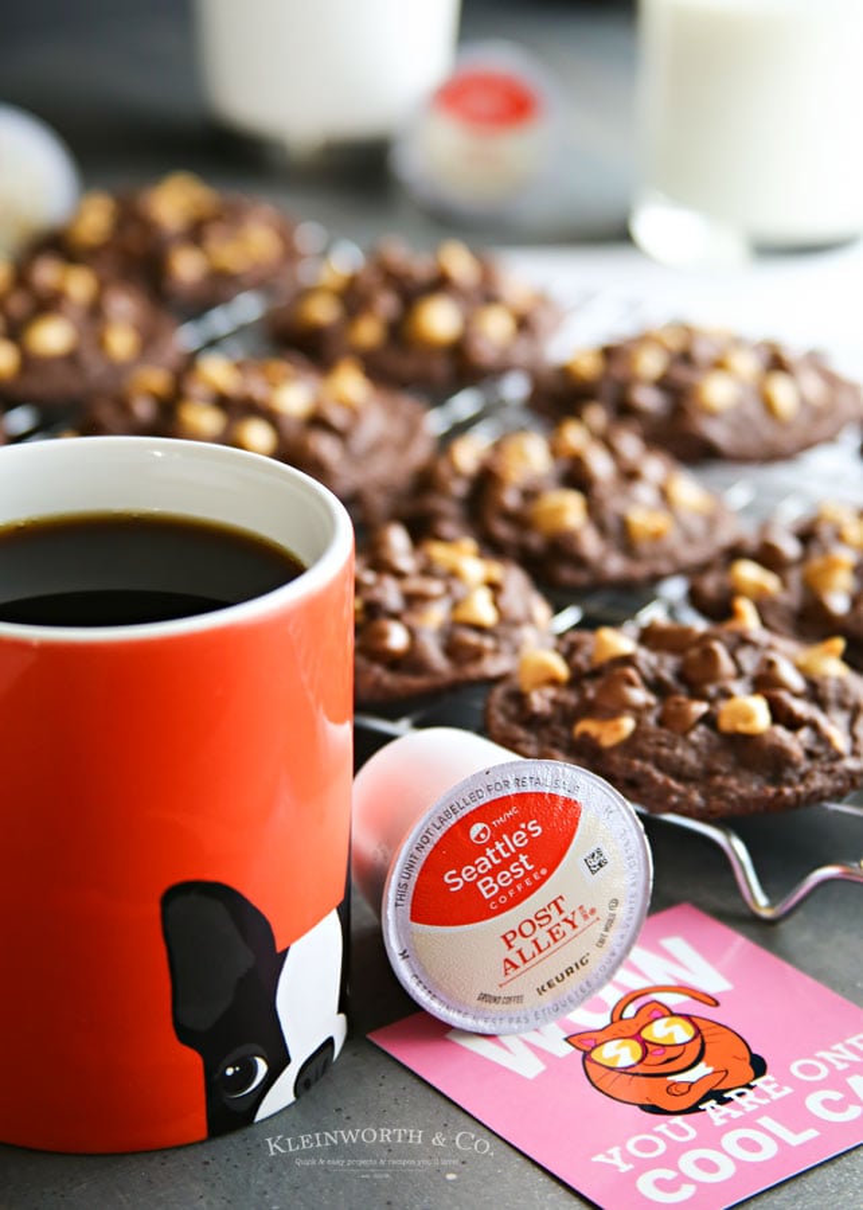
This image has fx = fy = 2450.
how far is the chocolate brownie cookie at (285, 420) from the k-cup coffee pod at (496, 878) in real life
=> 0.220 meters
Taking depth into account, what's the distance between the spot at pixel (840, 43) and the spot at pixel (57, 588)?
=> 0.456 meters
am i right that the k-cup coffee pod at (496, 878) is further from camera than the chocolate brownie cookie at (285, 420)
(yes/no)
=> no
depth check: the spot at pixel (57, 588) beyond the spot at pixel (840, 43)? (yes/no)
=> no
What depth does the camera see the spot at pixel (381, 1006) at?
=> 0.418 meters
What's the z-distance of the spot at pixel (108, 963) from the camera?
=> 0.365 meters
